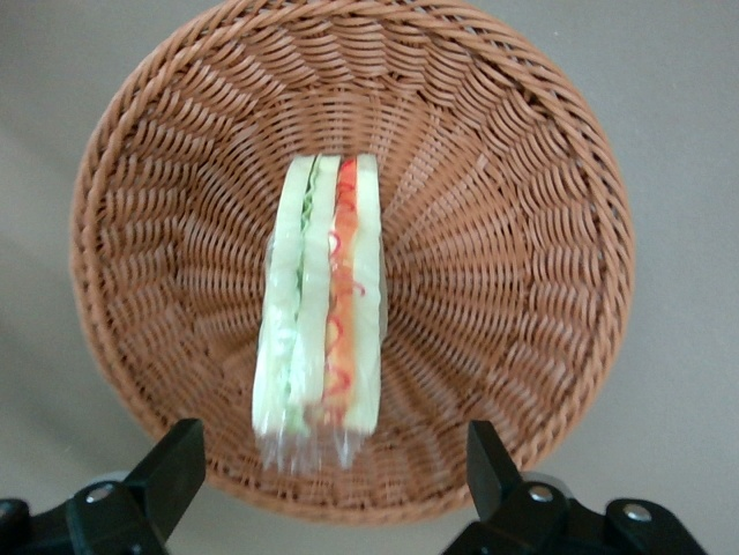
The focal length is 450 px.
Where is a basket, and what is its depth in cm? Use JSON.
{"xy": [520, 231], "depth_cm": 26.3}
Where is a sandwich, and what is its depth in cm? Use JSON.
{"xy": [322, 304], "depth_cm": 18.9}
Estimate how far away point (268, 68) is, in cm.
23.5
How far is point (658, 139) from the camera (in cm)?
25.5
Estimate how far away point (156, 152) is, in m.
0.24
